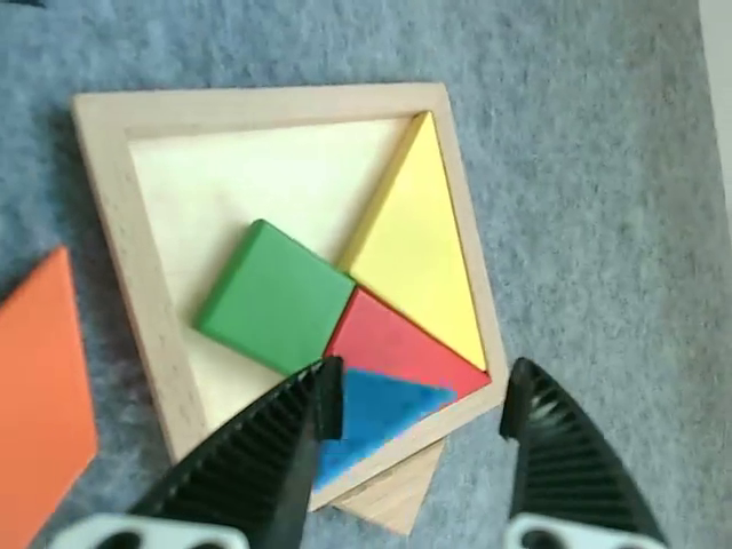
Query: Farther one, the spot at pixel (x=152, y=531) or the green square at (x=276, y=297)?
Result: the green square at (x=276, y=297)
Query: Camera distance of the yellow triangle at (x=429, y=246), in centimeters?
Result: 18 centimeters
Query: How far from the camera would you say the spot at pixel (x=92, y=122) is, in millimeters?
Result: 119 millimeters
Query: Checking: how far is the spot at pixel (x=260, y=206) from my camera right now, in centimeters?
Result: 15 centimeters
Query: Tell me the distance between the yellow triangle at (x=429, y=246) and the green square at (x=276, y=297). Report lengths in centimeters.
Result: 6 centimeters
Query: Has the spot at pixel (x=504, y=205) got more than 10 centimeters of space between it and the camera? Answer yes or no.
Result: yes
